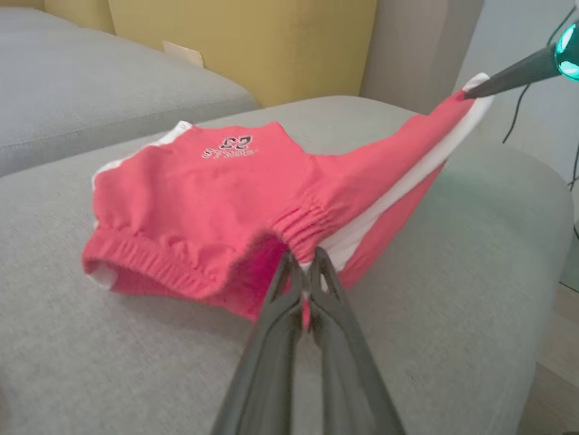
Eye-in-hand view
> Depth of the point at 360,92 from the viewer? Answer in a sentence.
The point at 360,92 has a depth from the camera of 0.907 m.
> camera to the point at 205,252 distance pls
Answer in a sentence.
Looking through the camera, the point at 205,252 is about 0.181 m away.
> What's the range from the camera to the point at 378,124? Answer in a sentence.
From where the picture was taken, the point at 378,124 is about 0.476 m away.
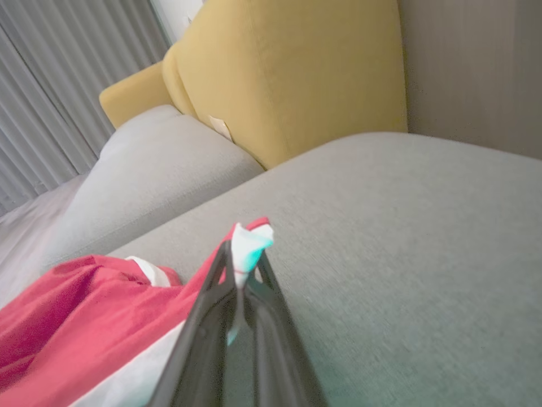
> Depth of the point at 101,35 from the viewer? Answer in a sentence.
The point at 101,35 has a depth from the camera of 2.892 m.
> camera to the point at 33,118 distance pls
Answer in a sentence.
Looking through the camera, the point at 33,118 is about 2.844 m away.
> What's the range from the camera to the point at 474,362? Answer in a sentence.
From where the picture was taken, the point at 474,362 is about 0.145 m away.
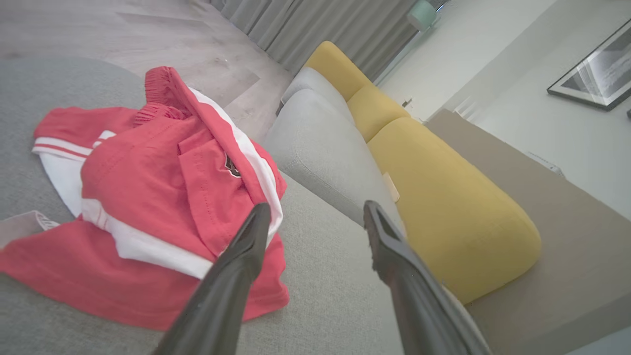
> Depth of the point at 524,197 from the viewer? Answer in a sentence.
The point at 524,197 has a depth from the camera of 0.983 m.
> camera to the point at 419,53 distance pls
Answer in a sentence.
Looking through the camera, the point at 419,53 is about 2.740 m away.
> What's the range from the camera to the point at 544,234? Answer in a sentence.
From where the picture was taken, the point at 544,234 is about 0.848 m away.
